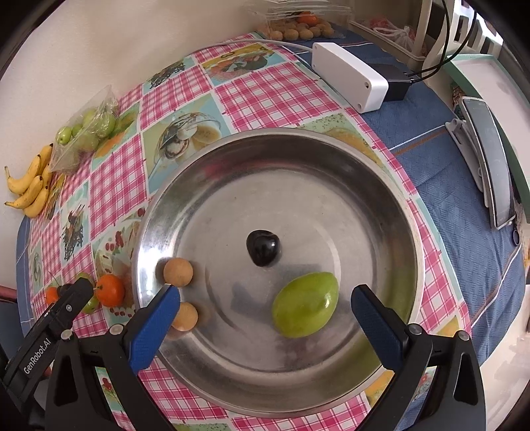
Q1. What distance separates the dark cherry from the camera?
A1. about 14.5 centimeters

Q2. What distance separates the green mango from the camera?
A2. about 12.1 centimeters

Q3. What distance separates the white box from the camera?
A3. about 16.5 centimeters

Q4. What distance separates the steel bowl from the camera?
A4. about 13.2 centimeters

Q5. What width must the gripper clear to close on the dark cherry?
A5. about 2.5 centimeters

